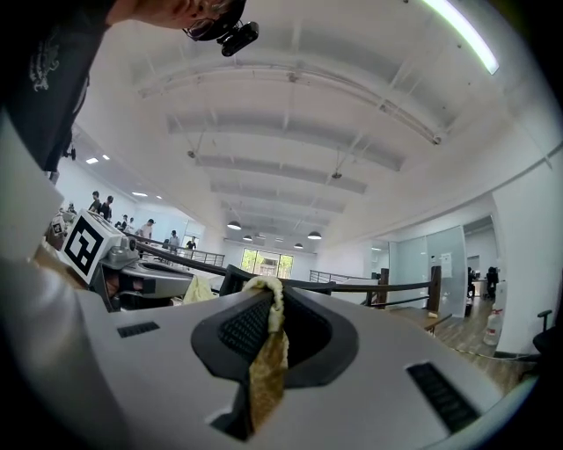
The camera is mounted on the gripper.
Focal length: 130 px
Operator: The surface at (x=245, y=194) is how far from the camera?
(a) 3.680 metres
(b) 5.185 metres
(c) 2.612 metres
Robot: (b) 5.185 metres
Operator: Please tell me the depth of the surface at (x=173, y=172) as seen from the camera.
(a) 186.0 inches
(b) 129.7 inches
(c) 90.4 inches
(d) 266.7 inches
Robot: (b) 129.7 inches
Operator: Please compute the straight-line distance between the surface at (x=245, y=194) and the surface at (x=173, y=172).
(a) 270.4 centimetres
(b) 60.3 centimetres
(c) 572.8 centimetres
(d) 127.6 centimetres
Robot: (a) 270.4 centimetres
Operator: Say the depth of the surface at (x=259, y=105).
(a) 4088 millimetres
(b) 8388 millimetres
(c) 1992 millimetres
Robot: (c) 1992 millimetres
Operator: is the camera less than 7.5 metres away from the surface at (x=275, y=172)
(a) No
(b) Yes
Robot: (b) Yes
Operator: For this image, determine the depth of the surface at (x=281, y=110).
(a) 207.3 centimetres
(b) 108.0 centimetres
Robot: (a) 207.3 centimetres
